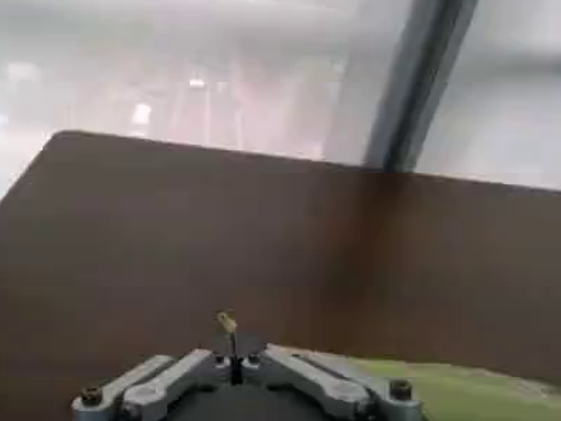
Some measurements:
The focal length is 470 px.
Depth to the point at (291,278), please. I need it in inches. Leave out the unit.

17.1

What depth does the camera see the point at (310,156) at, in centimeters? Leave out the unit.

84.5

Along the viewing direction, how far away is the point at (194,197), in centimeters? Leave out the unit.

52.6

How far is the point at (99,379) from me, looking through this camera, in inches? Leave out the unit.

11.9

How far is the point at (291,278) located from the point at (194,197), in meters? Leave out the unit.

0.160

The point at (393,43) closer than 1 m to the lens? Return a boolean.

true

